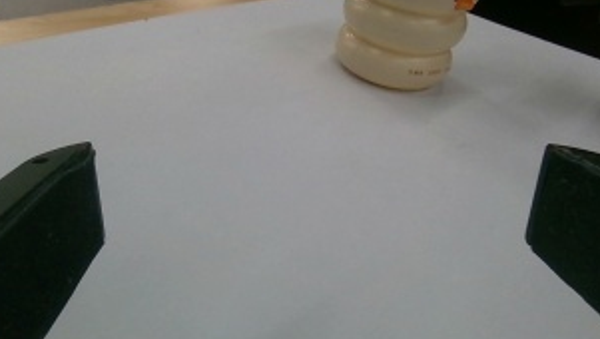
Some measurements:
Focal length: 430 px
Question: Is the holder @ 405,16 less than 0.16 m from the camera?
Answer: No.

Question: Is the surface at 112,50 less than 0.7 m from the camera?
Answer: Yes.

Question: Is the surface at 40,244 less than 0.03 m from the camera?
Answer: No.

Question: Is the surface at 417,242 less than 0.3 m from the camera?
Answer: Yes.

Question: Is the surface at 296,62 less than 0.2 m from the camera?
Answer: No.

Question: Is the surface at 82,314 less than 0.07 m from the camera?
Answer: No.

